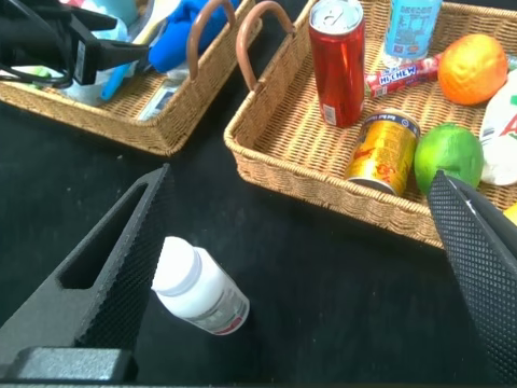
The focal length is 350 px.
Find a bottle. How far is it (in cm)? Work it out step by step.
Location: (199, 290)
Endpoints: (185, 320), (215, 260)
Apparent span = √((215 − 185)² + (320 − 260)²) = 67 px
Actual span ≈ 5.3 cm
Distance = focal length × actual span / apparent span = 350 × 5.3 / 67 = 27.7 cm
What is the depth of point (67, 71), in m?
0.35
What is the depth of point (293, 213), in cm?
41.3
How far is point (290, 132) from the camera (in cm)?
46.7
